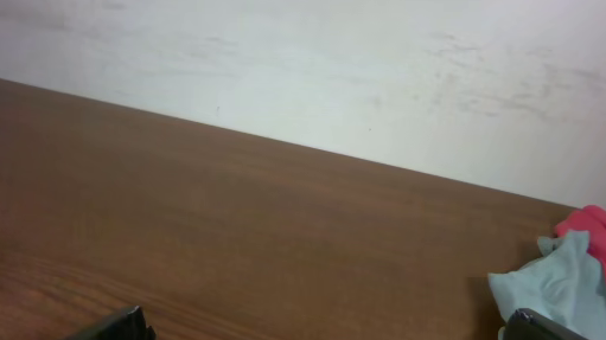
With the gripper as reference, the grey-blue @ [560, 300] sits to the right.
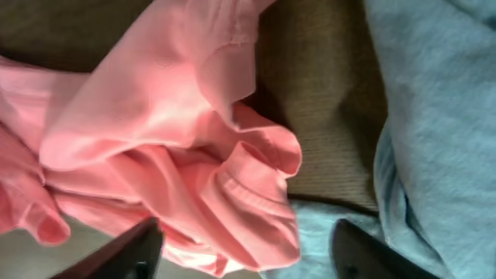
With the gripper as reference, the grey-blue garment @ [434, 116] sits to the right.
